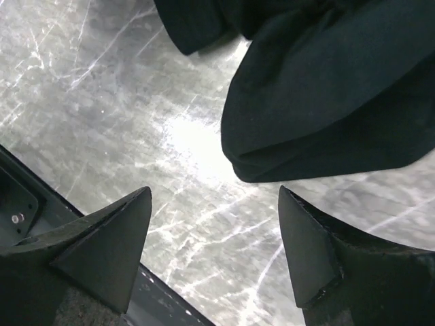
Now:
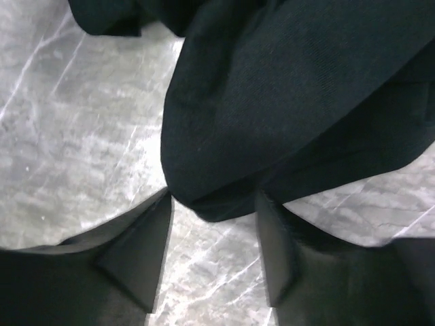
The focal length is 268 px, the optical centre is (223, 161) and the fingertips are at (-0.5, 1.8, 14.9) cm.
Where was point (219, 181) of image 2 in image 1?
[259, 141]
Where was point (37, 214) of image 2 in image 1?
[102, 149]
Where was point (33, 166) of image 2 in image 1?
[108, 110]
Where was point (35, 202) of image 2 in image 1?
[103, 139]
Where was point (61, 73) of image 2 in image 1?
[147, 41]
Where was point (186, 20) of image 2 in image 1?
[256, 27]
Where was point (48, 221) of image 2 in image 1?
[109, 156]
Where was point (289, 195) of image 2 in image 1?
[309, 172]
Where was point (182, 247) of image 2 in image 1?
[211, 197]
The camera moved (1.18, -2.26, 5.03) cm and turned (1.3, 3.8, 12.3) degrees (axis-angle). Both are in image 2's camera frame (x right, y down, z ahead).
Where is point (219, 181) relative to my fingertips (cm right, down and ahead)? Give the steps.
In image 1: (259, 141)
Lens distortion: small
Corrected for the turn = (259, 141) rotated by (-1.3, -3.8, -12.3) degrees = (237, 142)
Disparity in y = 142 - 181 = -39 px
Pixels from centre = 142 - 161 = -19 px
Depth = (focal length * move down - pixels from centre * move ahead) / disparity = (268 * (-2.26) - (-19) * 5.03) / (-39) = (-605.68 - (-95.57)) / (-39) = -510.11 / (-39) = 13.1 cm
Right of the camera = (x - centre x) * depth / focal length = (219 - 223) * 13.1 / 268 = -0.2 cm
Down from the camera = (y - centre y) * depth / focal length = (181 - 161) * 13.1 / 268 = 1.0 cm
From the fingertips = (right, down, depth) - fingertips = (-0.2, 1.0, 13.1) - (-0.5, 1.8, 14.9) = (0.3, -0.8, -1.8) cm
Would the fingertips close on that exact spot? no
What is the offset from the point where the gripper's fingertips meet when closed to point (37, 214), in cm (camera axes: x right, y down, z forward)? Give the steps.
In image 1: (102, 149)
Lens distortion: small
Corrected for the turn = (102, 149) rotated by (-1.3, -3.8, -12.3) degrees = (81, 184)
Disparity in x = 81 - 37 = 44 px
Pixels from centre = 81 - 223 = -142 px
Depth = (focal length * move right - pixels from centre * move ahead) / disparity = (268 * 1.18 - (-142) * 5.03) / 44 = (316.24 - (-714.26)) / 44 = 1030.5 / 44 = 23.4 cm
Right of the camera ≈ -16.4 cm
Down from the camera ≈ 4.7 cm
From the fingertips = (right, down, depth) - fingertips = (-16.4, 4.7, 23.4) - (-0.5, 1.8, 14.9) = (-15.9, 2.9, 8.5) cm
Would the fingertips close on that exact spot? no
